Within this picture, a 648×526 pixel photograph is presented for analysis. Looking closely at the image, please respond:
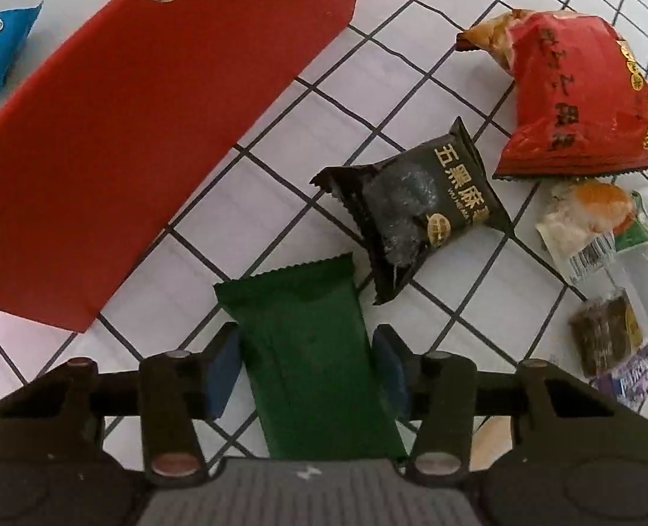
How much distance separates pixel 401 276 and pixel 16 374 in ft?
0.543

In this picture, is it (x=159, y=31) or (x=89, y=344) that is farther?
(x=89, y=344)

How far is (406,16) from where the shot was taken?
21.9 cm

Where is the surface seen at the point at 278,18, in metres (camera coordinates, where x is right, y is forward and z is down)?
(-0.017, 0.149, -0.091)

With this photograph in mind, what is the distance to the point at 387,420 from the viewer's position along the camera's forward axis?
0.152m

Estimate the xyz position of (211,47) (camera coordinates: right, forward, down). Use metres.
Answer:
(-0.035, 0.125, -0.067)

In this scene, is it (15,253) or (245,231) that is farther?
(245,231)

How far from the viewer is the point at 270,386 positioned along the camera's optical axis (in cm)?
15.3

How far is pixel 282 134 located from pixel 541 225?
0.119 meters

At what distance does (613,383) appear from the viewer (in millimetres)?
170

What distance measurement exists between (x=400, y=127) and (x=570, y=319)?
11.7 centimetres

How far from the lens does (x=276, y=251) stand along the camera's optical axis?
17.9cm

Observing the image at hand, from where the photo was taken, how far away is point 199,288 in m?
0.172

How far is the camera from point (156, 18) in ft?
0.310

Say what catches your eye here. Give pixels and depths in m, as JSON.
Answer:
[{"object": "red bag", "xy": [586, 92], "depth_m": 0.151}, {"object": "black packet", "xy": [416, 211], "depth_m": 0.161}, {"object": "green snack packet", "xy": [305, 354], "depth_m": 0.155}, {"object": "red box", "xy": [133, 127], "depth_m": 0.116}]

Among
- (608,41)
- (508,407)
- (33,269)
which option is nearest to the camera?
(508,407)

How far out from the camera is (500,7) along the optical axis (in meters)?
0.230

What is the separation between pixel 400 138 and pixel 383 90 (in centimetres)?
2.8
